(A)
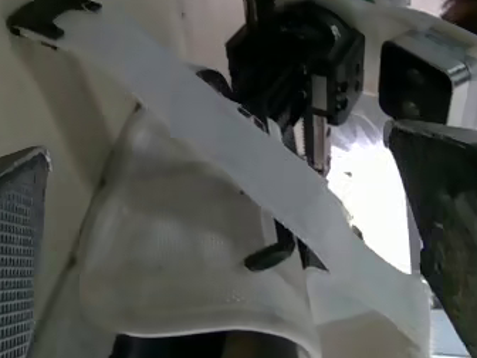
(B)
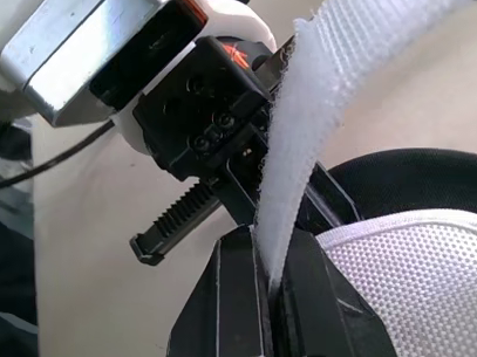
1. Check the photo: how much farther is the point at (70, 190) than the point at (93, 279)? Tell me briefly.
Approximately 4.6 cm.
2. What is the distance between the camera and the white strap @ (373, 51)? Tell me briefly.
6.2 cm from the camera.
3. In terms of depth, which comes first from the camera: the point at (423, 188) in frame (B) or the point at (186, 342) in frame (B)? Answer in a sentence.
The closer one is the point at (186, 342) in frame (B).
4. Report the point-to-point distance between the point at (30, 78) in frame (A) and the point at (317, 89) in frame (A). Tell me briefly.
~14.2 cm
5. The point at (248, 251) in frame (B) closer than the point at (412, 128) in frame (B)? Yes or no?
Yes.
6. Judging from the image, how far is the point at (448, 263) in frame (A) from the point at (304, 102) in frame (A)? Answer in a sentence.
It comes to 18.5 cm.
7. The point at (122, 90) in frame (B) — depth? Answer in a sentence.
It's roughly 11.9 cm from the lens.
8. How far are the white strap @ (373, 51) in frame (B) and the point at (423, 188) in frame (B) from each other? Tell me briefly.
Around 9.9 cm.
